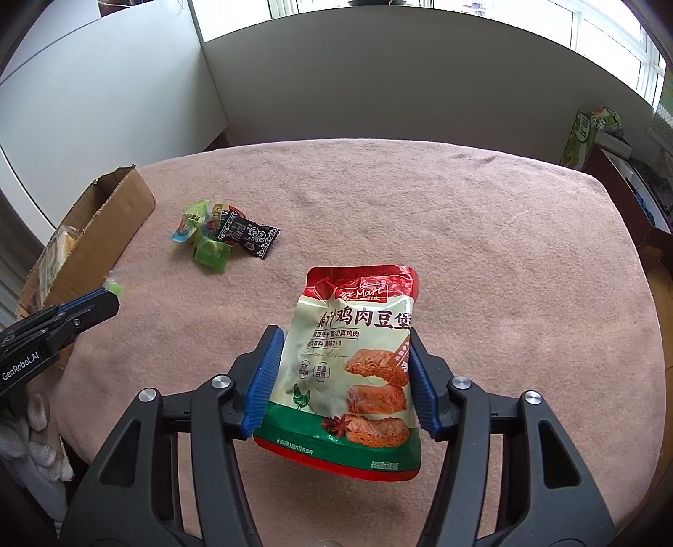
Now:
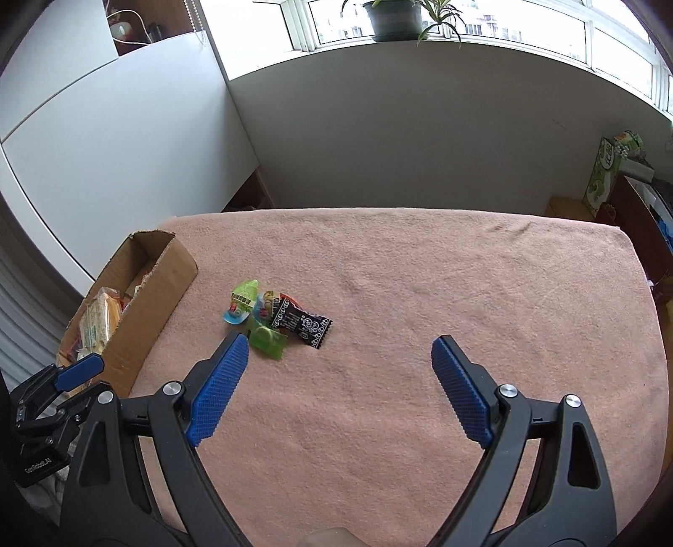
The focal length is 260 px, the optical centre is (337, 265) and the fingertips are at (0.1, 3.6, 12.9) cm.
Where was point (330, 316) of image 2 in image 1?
[278, 227]
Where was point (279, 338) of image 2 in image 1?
[223, 249]
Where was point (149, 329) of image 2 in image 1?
[101, 261]
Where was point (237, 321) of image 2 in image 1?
[184, 238]
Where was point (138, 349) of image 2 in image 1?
[88, 282]
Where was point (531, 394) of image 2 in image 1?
[509, 312]
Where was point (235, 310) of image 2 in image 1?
[183, 228]
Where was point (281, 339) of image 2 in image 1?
[225, 250]
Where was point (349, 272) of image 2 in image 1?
[302, 189]
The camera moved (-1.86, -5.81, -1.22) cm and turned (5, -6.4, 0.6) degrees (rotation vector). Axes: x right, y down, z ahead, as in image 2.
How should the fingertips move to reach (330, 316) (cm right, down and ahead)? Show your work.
Match in image 1: (278, 227)
Lens distortion: small
Corrected for the turn = (278, 227) rotated by (-5, 6.4, -0.6) degrees = (308, 251)
Shift in y = 251 - 316 = -65 px
Pixels from centre = 251 - 265 = -14 px
Depth = (focal length * move down - pixels from centre * move ahead) / shift = (260 * (-5.81) - (-14) * (-1.22)) / (-65) = (-1510.6 - 17.08) / (-65) = -1527.68 / (-65) = 23.5 cm
Right of the camera = (x - centre x) * depth / focal length = (330 - 337) * 23.5 / 260 = -0.6 cm
Down from the camera = (y - centre y) * depth / focal length = (316 - 265) * 23.5 / 260 = 4.6 cm
Offset = (right, down, depth) - fingertips = (-0.6, 4.6, 23.5) - (0.1, 3.6, 12.9) = (-0.7, 1.0, 10.6) cm
Between the fingers? no
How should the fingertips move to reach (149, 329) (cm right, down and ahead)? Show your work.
Match in image 1: (101, 261)
Lens distortion: too large to triangulate
Estimated depth ≈ 23.9 cm
Right of the camera ≈ -22.2 cm
Down from the camera ≈ 7.5 cm
Offset = (right, down, depth) - fingertips = (-22.2, 7.5, 23.9) - (0.1, 3.6, 12.9) = (-22.3, 3.9, 11.0) cm
Between the fingers? no
